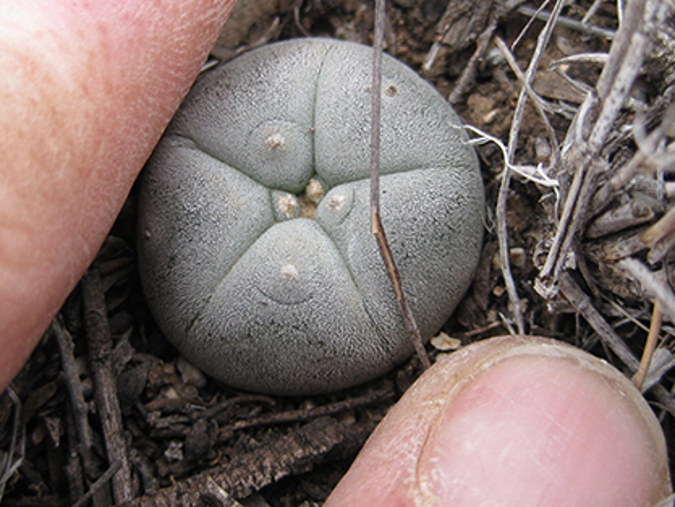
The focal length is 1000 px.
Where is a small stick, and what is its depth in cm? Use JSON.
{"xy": [185, 499], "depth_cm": 6.9}
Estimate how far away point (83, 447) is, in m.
0.07
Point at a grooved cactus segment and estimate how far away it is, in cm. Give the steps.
Pixel: (306, 217)
Edge pixels: (199, 366), (410, 72)
Size in the image = sqrt((410 - 199)^2 + (366 - 72)^2) = 362 px
Physical size: about 2.6 cm
Distance from the camera = focal length * physical size / size in the image = 1000 * 2.6 / 362 = 7.2 cm
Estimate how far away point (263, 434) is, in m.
0.07
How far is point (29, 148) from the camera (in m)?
0.06
